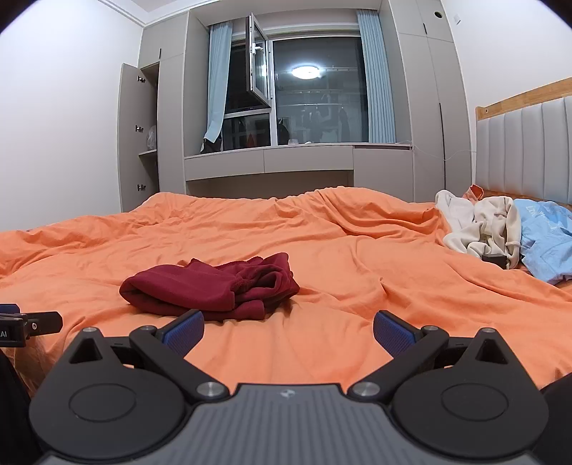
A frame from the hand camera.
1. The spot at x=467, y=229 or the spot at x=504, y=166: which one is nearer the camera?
the spot at x=467, y=229
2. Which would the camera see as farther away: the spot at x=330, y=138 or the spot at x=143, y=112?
the spot at x=330, y=138
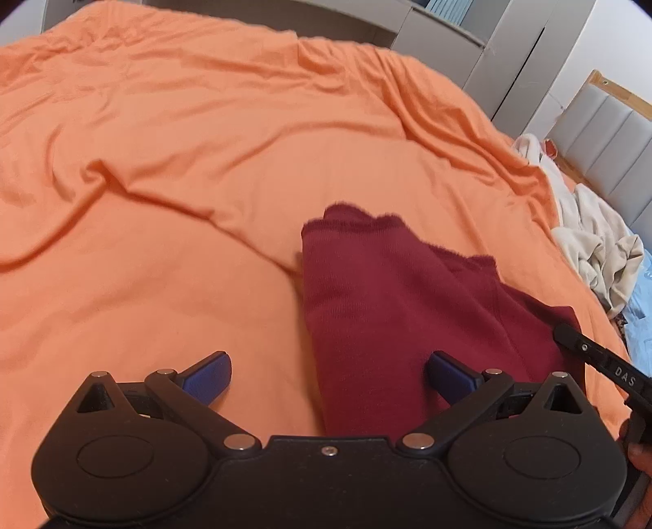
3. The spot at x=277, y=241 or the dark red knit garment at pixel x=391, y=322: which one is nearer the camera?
the dark red knit garment at pixel x=391, y=322
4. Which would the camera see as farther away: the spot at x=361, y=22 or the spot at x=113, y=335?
the spot at x=361, y=22
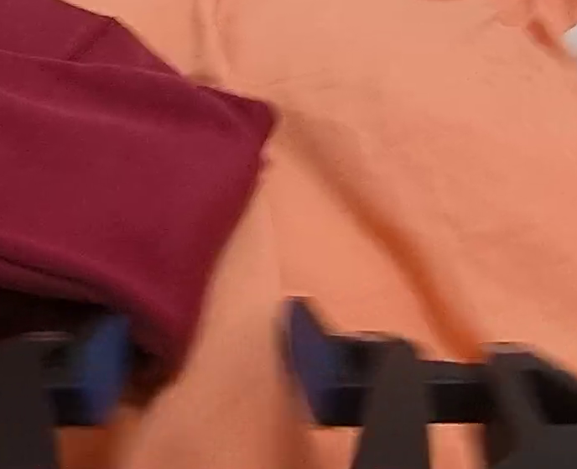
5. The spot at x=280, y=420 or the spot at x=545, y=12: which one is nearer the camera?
the spot at x=280, y=420
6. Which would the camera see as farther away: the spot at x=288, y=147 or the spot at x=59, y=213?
the spot at x=288, y=147
